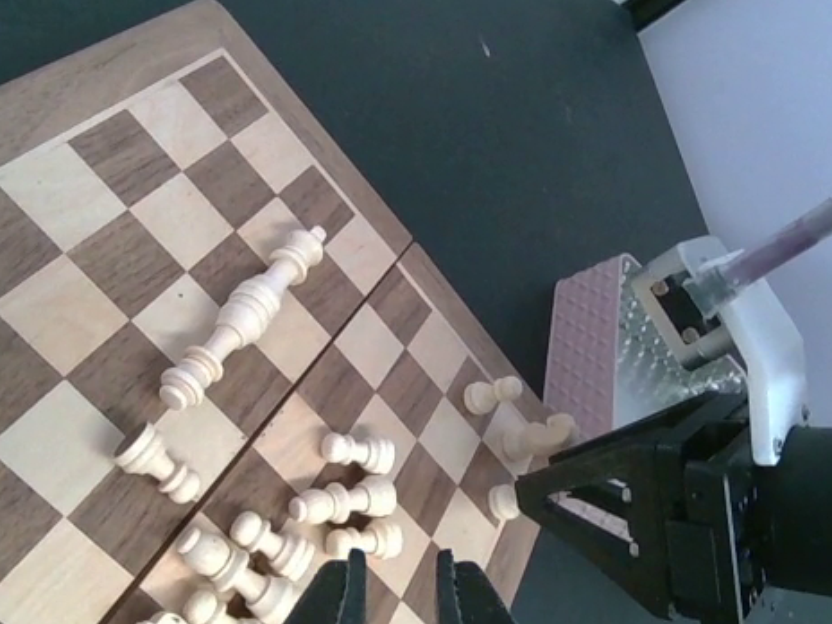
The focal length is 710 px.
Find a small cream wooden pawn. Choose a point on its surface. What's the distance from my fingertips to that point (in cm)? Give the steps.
Where the fingertips would meet: pixel (403, 599), depth ≈ 9.6 cm
Small cream wooden pawn: pixel (142, 454), depth ≈ 21.2 cm
Forward = object depth - fingertip depth = 21.2 - 9.6 = 11.6 cm
Right of the fingertips ≈ -7.8 cm
Down from the fingertips ≈ -0.3 cm
Total distance = sqrt(forward^2 + right^2 + down^2) = sqrt(11.6^2 + (-7.8)^2 + (-0.3)^2) = 14.0 cm
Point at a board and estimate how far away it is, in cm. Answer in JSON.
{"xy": [8, 320], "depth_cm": 21.1}
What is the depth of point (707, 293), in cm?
22.4
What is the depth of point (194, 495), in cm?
23.2
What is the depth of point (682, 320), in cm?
23.4
